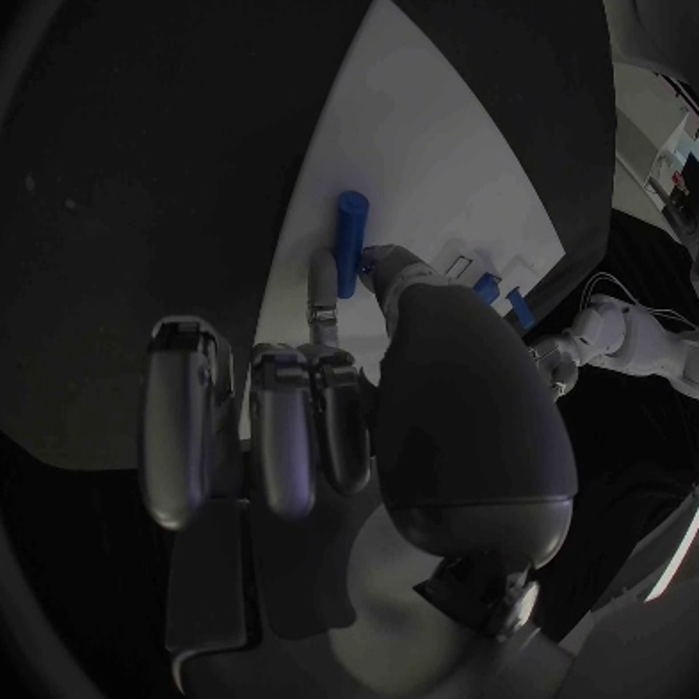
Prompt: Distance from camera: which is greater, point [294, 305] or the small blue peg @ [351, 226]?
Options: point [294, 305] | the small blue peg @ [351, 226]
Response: point [294, 305]

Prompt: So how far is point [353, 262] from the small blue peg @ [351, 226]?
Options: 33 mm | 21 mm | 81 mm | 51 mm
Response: 21 mm

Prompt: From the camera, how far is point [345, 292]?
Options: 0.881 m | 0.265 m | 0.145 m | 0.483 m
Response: 0.145 m

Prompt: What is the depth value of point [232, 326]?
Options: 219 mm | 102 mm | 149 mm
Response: 149 mm

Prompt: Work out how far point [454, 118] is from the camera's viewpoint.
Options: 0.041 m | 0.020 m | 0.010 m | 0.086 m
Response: 0.086 m

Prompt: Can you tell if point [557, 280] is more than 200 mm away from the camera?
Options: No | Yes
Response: Yes

